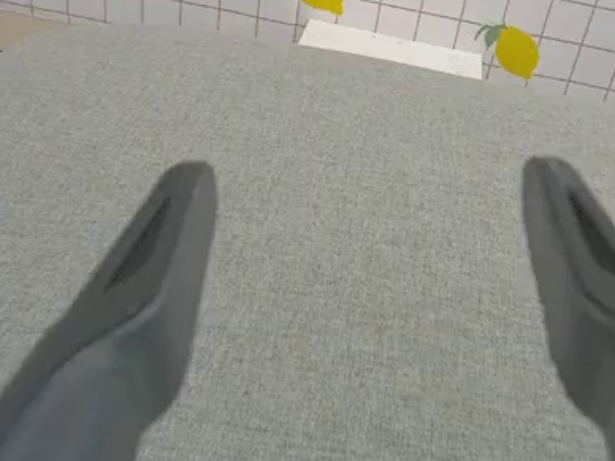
Camera-to-surface at <72, 118> range? (in centimeters) Return JSON.
Answer:
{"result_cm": 36.7}
Which of these two is further from the camera: the surface at <344, 306>, the surface at <75, 2>? Return JSON.
Answer:
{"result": "surface at <75, 2>"}
Need the farther of the surface at <611, 173> and the surface at <281, 395> from the camera. Return JSON.
Answer:
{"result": "surface at <611, 173>"}
How far does the camera sit from the surface at <393, 211>? (in centimeters) Return JSON.
Answer:
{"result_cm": 32.8}
Using depth, how far is the surface at <249, 26> from the surface at <72, 118>? (in centimeters) Return JSON.
Answer:
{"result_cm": 63.9}
How far away does the surface at <249, 26> sit from the point where this was shot? (in centimeters) Return JSON.
Answer:
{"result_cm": 97.0}
